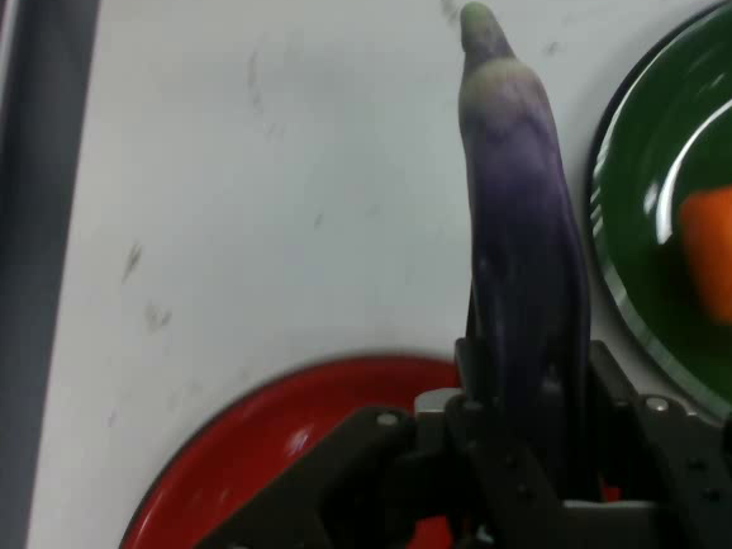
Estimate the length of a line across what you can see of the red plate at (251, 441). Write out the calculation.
Physical size ≈ 14.6 cm
Edge pixels: (129, 524), (408, 356)
Apparent size = √((408 − 129)² + (524 − 356)²) = 326 px
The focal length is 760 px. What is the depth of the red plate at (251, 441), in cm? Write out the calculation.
Distance = focal length × physical size ÷ apparent size = 760 × 14.6 ÷ 326 = 34.0 cm
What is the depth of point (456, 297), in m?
0.362
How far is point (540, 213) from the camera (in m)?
0.152
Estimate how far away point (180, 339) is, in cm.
38.4
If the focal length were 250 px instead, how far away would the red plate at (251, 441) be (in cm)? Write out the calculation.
Distance = focal length × physical size ÷ apparent size = 250 × 14.6 ÷ 326 = 11.2 cm
